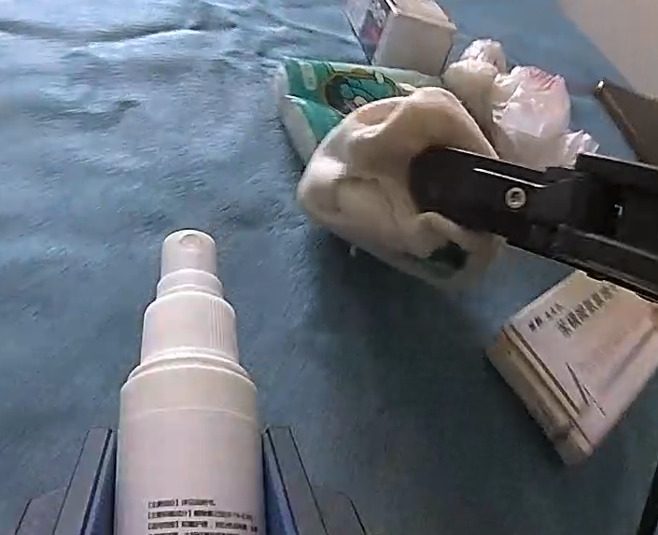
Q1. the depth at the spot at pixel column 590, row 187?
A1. Somewhere near 10.8 centimetres.

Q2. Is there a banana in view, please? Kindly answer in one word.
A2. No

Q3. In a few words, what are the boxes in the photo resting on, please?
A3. A blue cloth

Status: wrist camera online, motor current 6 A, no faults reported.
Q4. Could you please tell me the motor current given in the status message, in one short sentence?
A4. The motor current is 6 A.

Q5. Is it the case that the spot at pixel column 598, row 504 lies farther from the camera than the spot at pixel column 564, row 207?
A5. yes

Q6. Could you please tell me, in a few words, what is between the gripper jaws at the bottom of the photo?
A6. A white spray bottle

